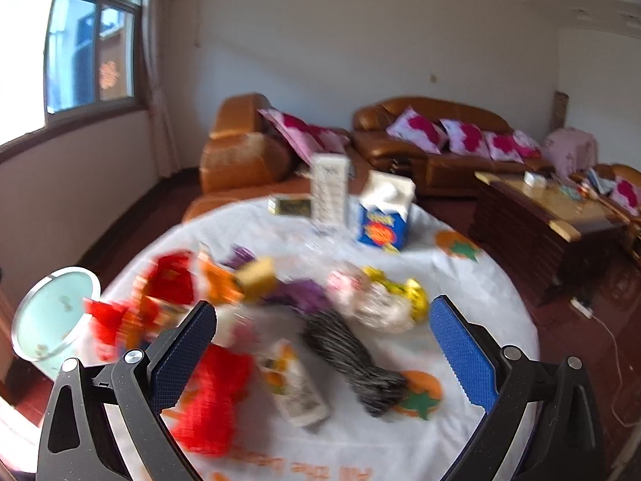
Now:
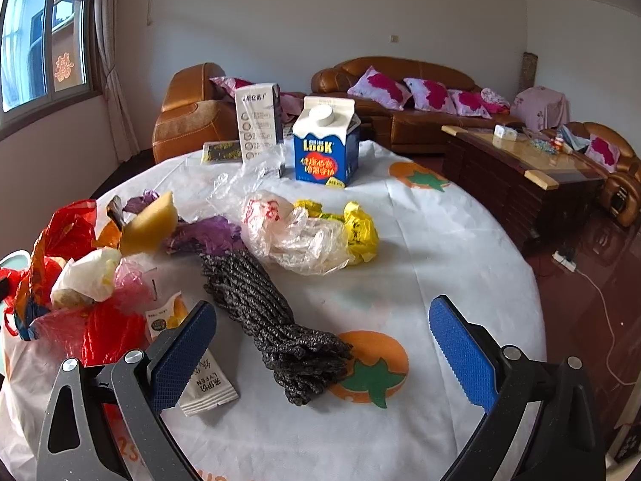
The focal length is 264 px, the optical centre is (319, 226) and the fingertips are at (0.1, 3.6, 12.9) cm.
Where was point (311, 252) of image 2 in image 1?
[388, 318]
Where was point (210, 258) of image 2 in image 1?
[305, 313]
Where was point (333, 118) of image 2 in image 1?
[396, 196]
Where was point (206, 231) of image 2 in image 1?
[299, 290]
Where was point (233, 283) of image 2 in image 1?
[328, 335]
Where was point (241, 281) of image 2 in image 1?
[335, 334]
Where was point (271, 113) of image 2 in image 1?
[343, 186]
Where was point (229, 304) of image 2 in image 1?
[326, 350]
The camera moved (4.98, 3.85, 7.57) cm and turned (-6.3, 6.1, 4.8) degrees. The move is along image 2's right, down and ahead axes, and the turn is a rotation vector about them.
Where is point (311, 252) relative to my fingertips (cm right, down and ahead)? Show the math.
In image 1: (388, 318)
Lens distortion: too large to triangulate
Depth ≈ 17.0 cm
Right of the camera = (x − centre x) × depth ÷ focal length = (311 − 319) × 17.0 ÷ 264 = -0.5 cm
Down from the camera = (y − centre y) × depth ÷ focal length = (252 − 226) × 17.0 ÷ 264 = 1.7 cm
From the fingertips = (right, down, depth) − fingertips = (-0.5, 1.7, 17.0) − (0.1, 3.6, 12.9) = (-0.6, -1.9, 4.1) cm
Between the fingers? no
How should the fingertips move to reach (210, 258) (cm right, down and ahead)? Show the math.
In image 1: (305, 313)
Lens distortion: too large to triangulate
Depth ≈ 19.8 cm
Right of the camera ≈ -8.8 cm
Down from the camera ≈ 2.6 cm
From the fingertips = (right, down, depth) − fingertips = (-8.8, 2.6, 19.8) − (0.1, 3.6, 12.9) = (-8.9, -1.0, 6.9) cm
Between the fingers? no
